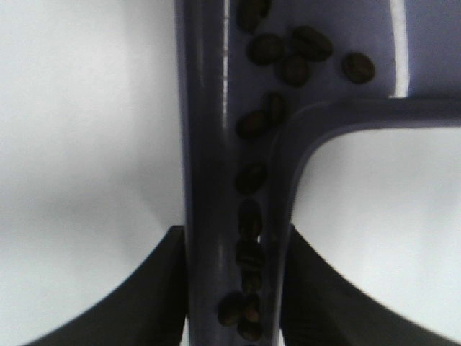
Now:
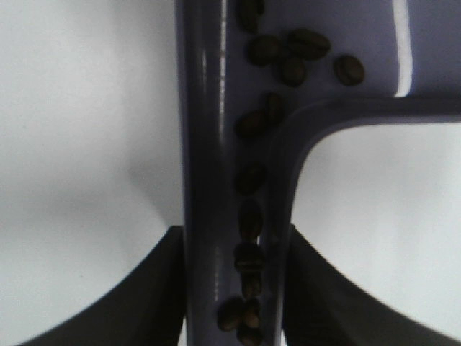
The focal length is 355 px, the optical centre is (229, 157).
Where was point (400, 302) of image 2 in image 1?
out of view
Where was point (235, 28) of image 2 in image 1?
moved
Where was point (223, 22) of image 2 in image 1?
moved
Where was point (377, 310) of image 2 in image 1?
on the gripper
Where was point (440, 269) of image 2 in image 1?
out of view
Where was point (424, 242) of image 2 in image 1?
out of view
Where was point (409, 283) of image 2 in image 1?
out of view
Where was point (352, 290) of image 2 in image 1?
on the gripper
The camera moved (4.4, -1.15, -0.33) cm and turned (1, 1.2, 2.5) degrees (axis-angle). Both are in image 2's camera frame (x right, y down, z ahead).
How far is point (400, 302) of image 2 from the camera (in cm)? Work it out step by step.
In image 1: out of view, so can't triangulate
Depth ≈ 16.8 cm
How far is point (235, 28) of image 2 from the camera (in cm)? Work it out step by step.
In image 1: it moved, so can't triangulate
Depth ≈ 11.0 cm
